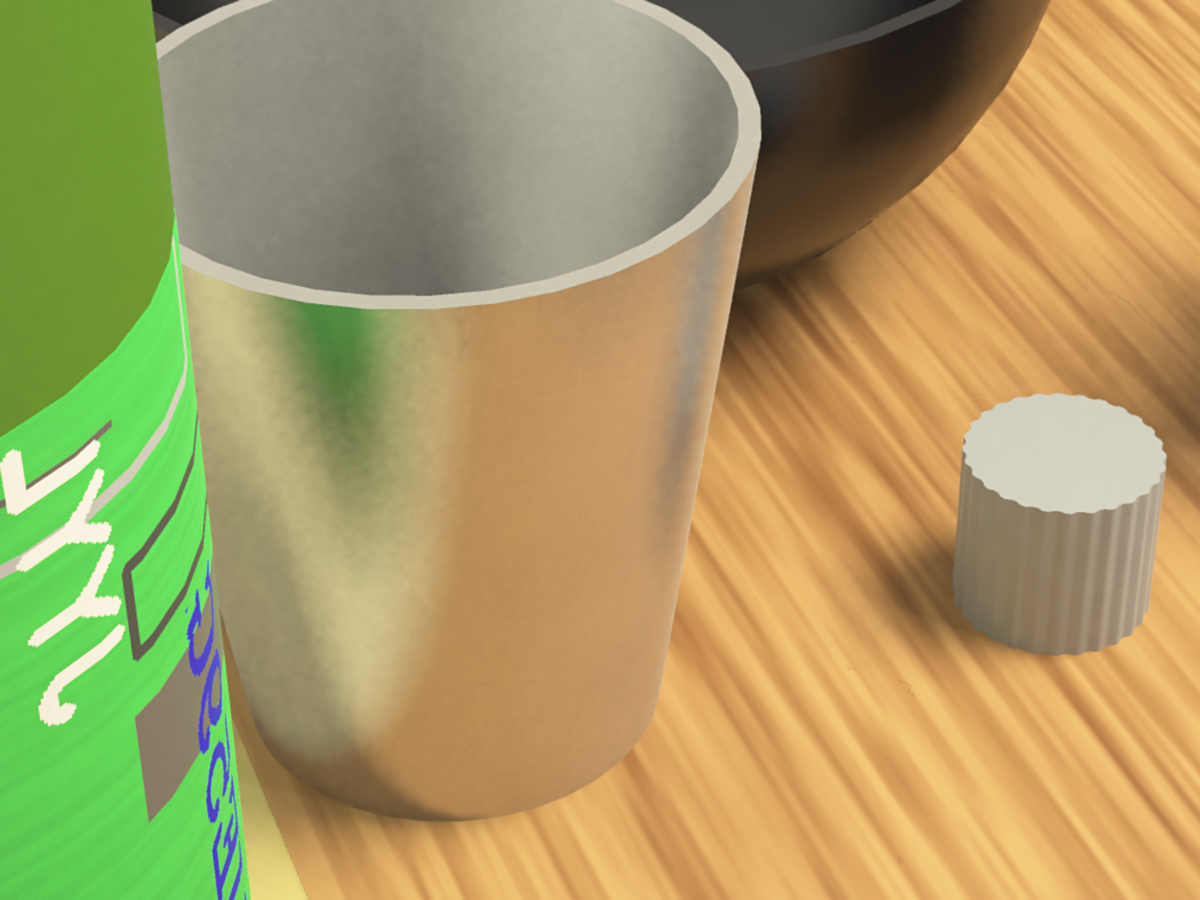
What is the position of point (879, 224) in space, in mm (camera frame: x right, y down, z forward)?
(53, -42, 581)

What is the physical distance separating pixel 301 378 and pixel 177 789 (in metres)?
0.094

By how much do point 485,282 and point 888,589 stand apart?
3.22 inches

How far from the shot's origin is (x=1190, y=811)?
0.451m

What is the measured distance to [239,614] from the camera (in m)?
0.441

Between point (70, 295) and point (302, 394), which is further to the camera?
point (302, 394)

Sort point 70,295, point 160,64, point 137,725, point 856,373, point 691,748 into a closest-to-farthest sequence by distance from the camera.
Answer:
1. point 70,295
2. point 137,725
3. point 160,64
4. point 691,748
5. point 856,373

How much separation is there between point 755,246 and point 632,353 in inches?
4.38

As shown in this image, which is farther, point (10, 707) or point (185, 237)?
point (185, 237)

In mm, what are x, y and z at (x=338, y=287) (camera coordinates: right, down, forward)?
(-40, -25, 471)

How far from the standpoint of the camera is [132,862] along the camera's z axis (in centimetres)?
30.5

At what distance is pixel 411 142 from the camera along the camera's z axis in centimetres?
46.4

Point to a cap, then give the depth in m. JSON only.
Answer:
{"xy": [1057, 523], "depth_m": 0.465}

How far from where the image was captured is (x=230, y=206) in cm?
45.3

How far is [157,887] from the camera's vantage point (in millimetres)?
311

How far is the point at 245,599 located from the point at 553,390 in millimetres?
66

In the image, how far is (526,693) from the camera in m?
0.435

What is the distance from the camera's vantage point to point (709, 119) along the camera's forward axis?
43.3 cm
